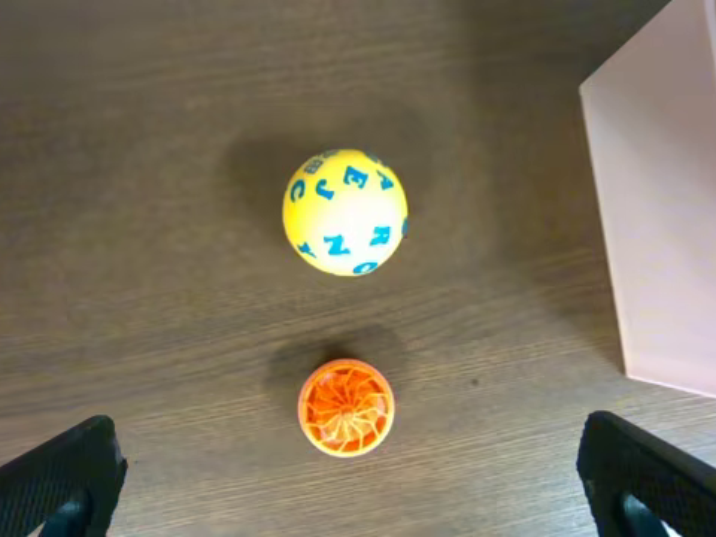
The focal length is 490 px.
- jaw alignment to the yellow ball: Left by 0.004 meters, then up by 0.001 meters.
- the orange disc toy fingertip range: 0.165 meters.
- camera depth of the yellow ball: 0.231 meters.
